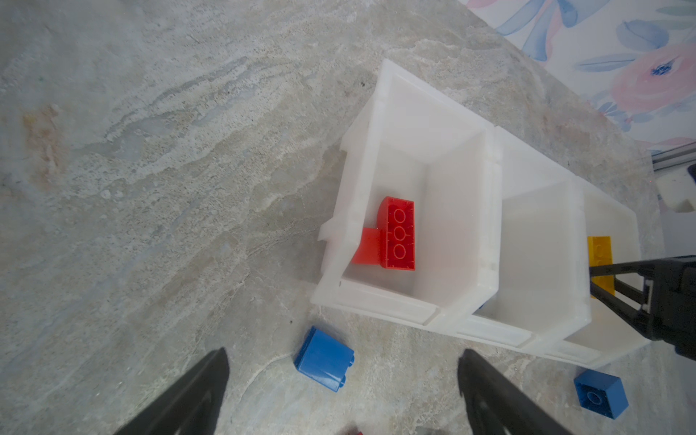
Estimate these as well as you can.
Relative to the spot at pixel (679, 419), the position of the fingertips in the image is higher.
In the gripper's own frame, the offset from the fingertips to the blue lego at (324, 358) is 1.5 cm left, 9.0 cm down and 6.3 cm forward.
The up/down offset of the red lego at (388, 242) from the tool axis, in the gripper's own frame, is 3.3 cm down.
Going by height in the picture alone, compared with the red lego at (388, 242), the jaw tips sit lower.
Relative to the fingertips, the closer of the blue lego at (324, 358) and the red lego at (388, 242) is the blue lego.
